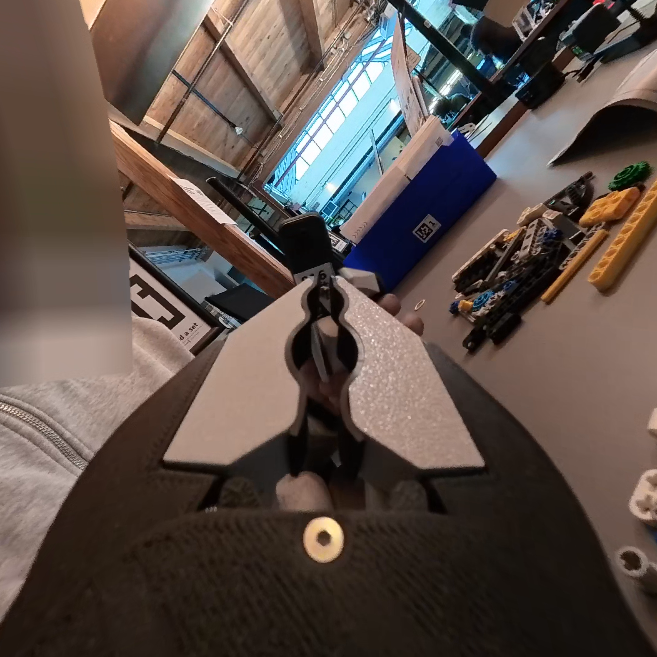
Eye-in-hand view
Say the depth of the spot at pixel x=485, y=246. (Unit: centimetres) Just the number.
34.0
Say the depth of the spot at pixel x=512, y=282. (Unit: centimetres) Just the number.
24.2
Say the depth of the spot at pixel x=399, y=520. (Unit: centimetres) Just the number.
5.4
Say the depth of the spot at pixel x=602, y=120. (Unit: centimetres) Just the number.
31.8
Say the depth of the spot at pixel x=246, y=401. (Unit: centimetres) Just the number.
7.8
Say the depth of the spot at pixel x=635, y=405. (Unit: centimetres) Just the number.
12.4
